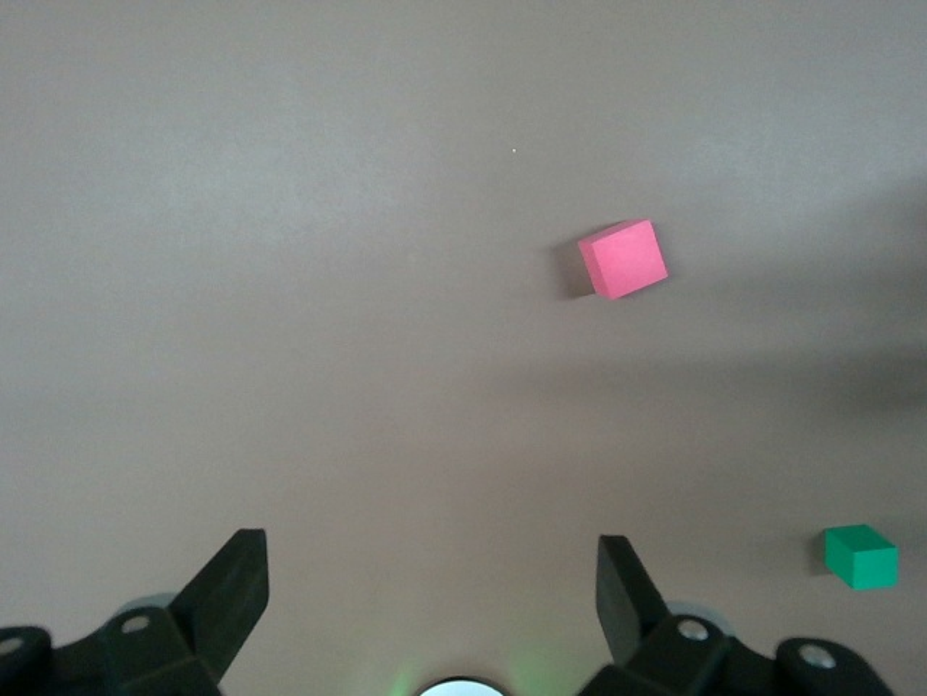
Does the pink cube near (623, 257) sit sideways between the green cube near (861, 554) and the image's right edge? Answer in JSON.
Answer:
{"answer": "no"}
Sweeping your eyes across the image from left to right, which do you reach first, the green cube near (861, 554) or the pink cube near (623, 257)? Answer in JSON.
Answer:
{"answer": "the pink cube"}
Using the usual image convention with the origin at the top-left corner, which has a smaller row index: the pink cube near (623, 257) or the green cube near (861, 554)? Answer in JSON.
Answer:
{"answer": "the pink cube"}
